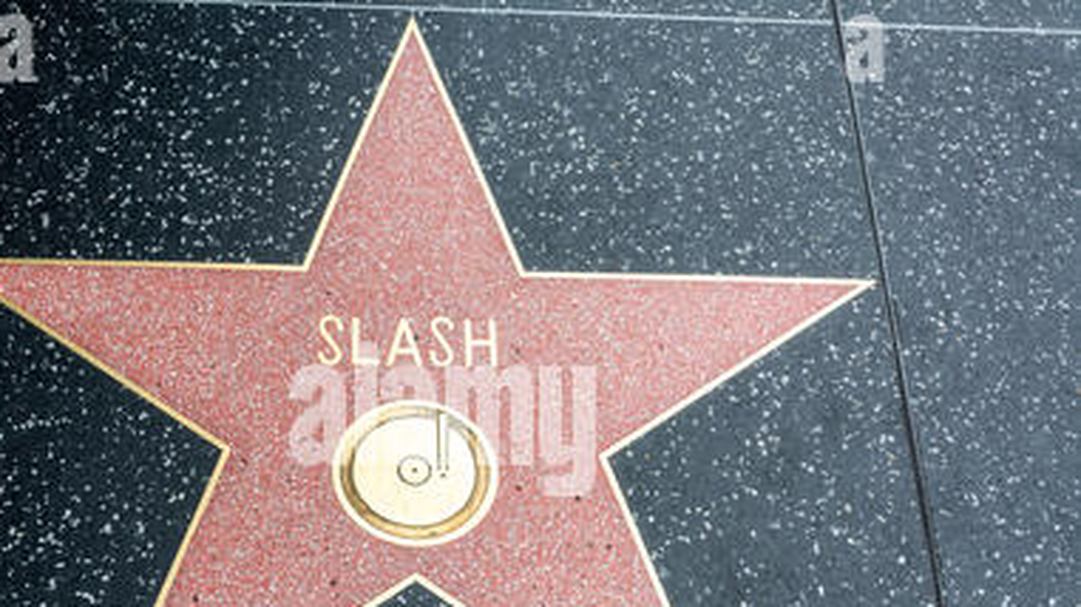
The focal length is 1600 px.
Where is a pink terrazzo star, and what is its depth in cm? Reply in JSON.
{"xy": [296, 520], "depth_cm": 148.5}
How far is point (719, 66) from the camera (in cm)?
170.1
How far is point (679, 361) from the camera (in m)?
1.541
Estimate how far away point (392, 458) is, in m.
1.508
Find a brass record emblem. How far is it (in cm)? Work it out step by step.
Position in the image: (415, 472)
Edge pixels: (333, 460), (495, 486)
Size in the image = √((495 − 333)² + (486 − 460)²) = 164 px
Real size ≈ 15.4 cm
Depth = focal length × real size ÷ size in the image = 1600 × 15.4 ÷ 164 = 150.2 cm
